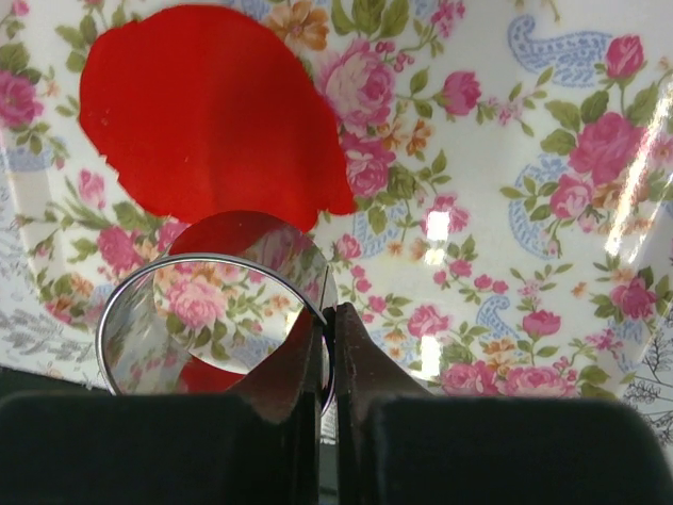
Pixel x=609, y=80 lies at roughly 6.3 inches from the camera.
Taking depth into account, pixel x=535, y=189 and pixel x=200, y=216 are 5.8 inches apart.
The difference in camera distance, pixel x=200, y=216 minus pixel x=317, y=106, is 1.4 inches.
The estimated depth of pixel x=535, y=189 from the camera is 7.1 inches.
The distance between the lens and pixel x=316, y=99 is 7.2 inches.
